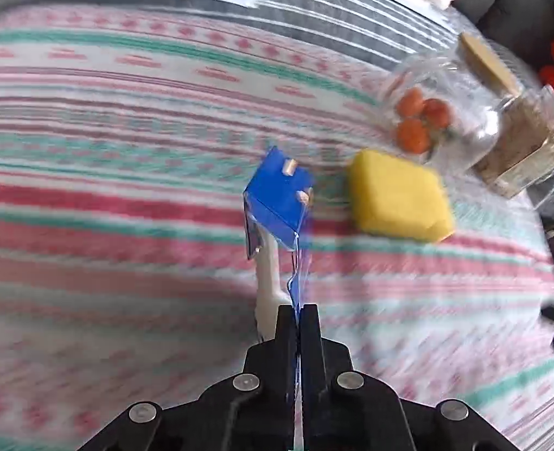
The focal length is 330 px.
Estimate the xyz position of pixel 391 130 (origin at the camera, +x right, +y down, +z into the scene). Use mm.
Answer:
(120, -101, 328)

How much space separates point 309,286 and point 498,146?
1.053 feet

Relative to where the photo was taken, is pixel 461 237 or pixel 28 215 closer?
pixel 28 215

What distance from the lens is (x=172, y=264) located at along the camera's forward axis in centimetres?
18.8

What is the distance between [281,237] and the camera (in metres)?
0.126

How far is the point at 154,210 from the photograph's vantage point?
0.651 feet

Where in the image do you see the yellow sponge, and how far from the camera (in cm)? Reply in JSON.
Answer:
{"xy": [397, 203], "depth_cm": 22.8}

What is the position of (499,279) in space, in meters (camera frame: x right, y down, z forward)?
(0.241, 0.059, 0.301)

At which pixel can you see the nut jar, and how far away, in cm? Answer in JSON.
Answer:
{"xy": [523, 151], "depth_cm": 32.1}

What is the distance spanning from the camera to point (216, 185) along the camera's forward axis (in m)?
0.224

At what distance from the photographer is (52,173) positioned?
180 mm

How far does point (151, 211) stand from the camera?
0.197 m

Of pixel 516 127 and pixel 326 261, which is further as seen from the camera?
pixel 516 127

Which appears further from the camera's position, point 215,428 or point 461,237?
point 461,237

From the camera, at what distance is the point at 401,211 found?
0.744 ft

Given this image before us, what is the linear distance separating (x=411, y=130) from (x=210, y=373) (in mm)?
282

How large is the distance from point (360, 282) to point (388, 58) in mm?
303

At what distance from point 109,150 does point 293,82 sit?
18.3 centimetres

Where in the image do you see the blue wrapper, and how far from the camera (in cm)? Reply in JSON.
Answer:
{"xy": [279, 203], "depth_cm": 12.6}

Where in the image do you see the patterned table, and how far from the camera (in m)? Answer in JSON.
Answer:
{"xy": [92, 189], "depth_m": 0.187}

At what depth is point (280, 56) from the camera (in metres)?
0.306
